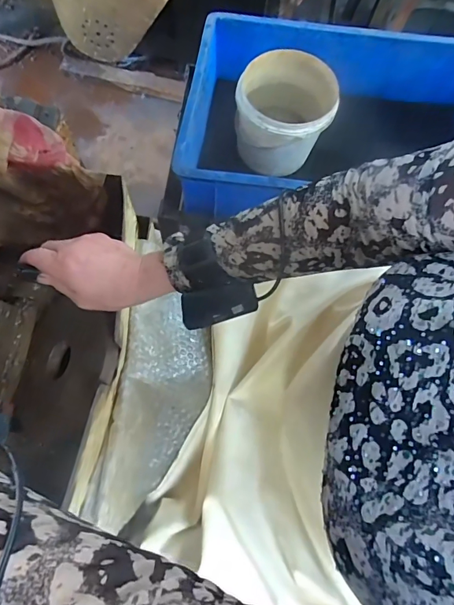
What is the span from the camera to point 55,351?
55.5 centimetres

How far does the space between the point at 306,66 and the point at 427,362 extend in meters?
0.592

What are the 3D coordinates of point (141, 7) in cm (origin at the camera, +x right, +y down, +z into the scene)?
(-25.9, -90.7, 114.4)

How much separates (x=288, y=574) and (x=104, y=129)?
1523mm

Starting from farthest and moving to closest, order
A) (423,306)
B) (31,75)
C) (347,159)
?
(31,75)
(347,159)
(423,306)

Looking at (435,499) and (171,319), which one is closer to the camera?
(435,499)

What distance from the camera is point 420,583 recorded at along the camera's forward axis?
0.209 metres

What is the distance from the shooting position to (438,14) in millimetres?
1443

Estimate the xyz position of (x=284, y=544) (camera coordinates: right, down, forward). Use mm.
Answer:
(62, 268, 492)

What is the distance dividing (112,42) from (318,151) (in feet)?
3.001

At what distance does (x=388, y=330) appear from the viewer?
26.7 cm

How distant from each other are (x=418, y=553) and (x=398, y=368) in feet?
0.305

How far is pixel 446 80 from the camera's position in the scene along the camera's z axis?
743mm

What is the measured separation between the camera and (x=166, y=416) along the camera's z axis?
23.40 inches

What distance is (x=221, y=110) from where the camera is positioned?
0.840 metres

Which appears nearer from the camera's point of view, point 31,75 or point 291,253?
point 291,253

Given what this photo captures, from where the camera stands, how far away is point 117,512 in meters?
0.537

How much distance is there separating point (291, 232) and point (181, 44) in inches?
58.16

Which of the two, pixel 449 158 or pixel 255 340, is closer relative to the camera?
pixel 449 158

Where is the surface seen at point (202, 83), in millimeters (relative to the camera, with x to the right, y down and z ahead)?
(-41, -368, 644)

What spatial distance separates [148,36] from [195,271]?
132.5 cm

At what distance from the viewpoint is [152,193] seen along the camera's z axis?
1.525m

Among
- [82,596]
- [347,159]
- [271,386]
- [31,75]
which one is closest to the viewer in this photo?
[82,596]
